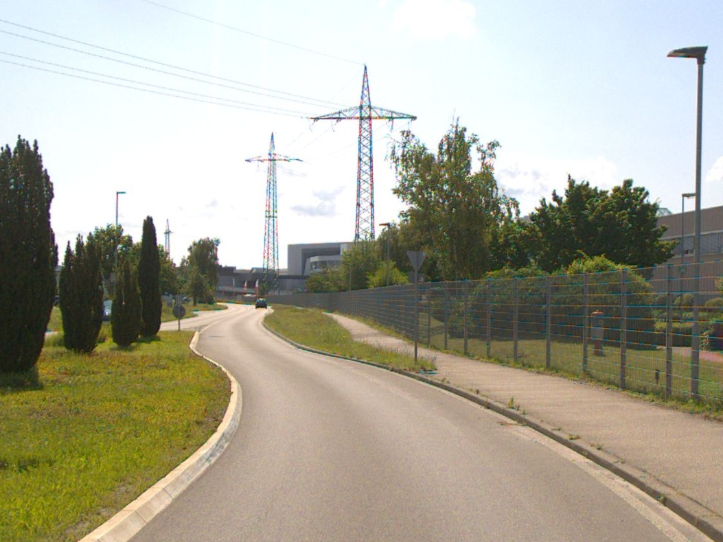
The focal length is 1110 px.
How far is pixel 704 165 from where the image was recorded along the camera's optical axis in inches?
651

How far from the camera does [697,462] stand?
423 inches

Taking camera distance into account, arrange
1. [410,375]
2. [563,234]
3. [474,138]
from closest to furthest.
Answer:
[410,375] → [474,138] → [563,234]

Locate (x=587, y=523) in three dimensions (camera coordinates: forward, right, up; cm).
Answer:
(815, 169, -180)

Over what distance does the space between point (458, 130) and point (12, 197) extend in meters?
30.5

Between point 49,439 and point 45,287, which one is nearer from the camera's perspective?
point 49,439

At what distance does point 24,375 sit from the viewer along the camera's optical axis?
1913 centimetres

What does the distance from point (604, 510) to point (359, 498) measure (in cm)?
201

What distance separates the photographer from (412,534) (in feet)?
25.4

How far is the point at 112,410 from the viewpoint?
48.1 feet

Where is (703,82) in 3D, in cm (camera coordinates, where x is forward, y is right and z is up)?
(1655, 513, 270)

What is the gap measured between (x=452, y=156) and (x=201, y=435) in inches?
1435

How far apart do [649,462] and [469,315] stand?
2101cm

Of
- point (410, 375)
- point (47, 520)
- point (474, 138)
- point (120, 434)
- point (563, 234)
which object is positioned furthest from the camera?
point (563, 234)

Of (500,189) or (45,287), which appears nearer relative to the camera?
(45,287)

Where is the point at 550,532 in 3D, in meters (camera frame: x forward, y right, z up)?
(7.84, 1.35, -1.78)

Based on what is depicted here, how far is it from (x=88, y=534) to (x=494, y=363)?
71.0ft

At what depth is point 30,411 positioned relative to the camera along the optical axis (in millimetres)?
14636

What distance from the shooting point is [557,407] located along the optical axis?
1697 centimetres

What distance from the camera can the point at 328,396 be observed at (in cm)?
1947

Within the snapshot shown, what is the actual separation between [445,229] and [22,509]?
4160cm

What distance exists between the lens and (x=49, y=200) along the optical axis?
64.3 feet

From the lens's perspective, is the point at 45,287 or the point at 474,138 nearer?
the point at 45,287
